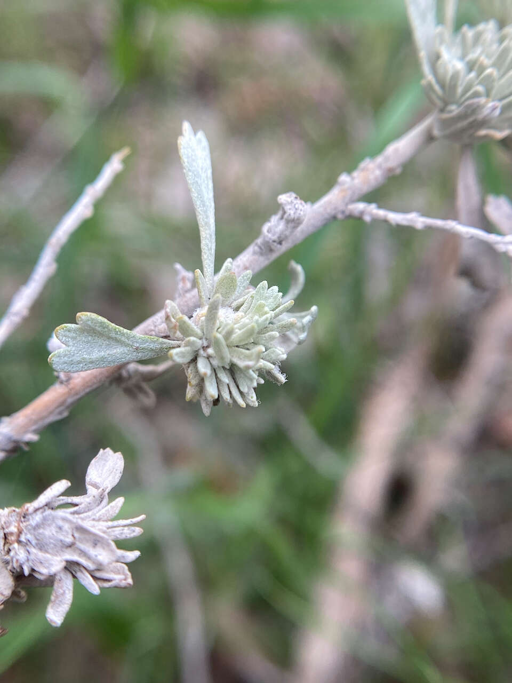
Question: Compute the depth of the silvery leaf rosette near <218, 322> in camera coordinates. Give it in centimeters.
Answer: 7

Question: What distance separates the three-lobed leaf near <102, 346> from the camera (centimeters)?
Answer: 7

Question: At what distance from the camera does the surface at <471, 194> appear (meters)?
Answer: 0.09

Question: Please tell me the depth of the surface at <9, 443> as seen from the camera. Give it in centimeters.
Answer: 8

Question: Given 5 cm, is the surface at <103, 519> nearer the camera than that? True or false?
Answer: false

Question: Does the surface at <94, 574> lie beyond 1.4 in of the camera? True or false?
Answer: true

